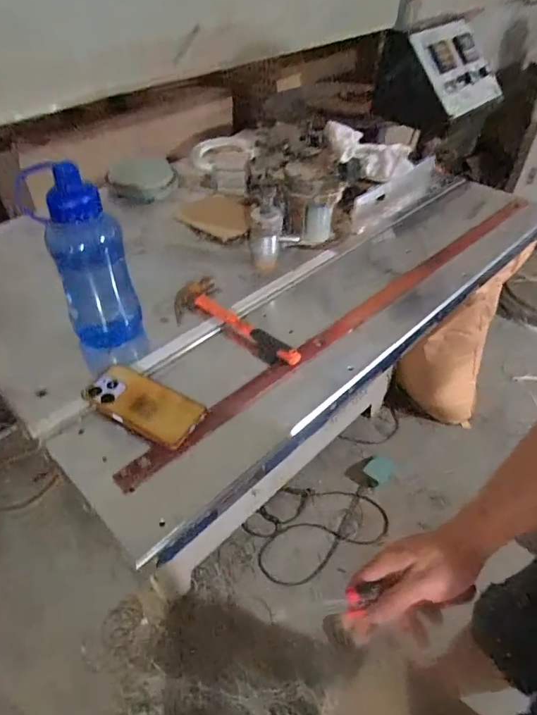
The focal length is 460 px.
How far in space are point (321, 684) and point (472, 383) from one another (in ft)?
3.274

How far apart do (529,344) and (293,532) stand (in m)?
1.326

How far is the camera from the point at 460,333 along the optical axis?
56.69 inches

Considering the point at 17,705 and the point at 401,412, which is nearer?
the point at 17,705

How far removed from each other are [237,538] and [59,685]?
57.3cm

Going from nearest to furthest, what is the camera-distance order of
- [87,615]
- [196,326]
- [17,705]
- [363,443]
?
1. [196,326]
2. [17,705]
3. [87,615]
4. [363,443]

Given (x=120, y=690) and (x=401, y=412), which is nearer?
(x=120, y=690)

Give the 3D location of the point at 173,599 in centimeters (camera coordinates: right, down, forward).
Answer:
(-26.1, 66.5, 122.9)

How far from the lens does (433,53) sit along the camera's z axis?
111.6 centimetres

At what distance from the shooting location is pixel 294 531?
4.594 feet

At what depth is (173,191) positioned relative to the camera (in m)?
1.092

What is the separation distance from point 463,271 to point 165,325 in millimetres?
556

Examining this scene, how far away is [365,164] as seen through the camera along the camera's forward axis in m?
1.023

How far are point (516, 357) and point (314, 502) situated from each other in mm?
1119

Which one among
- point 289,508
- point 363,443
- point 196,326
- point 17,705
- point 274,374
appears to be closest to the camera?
point 274,374

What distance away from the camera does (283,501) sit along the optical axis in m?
1.451

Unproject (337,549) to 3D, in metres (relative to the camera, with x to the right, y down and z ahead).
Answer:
(0.203, 0.577, 1.379)

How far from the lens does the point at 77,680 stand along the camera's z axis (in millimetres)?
1111

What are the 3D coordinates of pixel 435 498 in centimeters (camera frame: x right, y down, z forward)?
(53.1, 45.3, 149.9)

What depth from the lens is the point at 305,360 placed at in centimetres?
70.4

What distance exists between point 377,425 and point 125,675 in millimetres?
1060

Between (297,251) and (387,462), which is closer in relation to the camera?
(297,251)

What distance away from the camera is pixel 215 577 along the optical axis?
1.296m
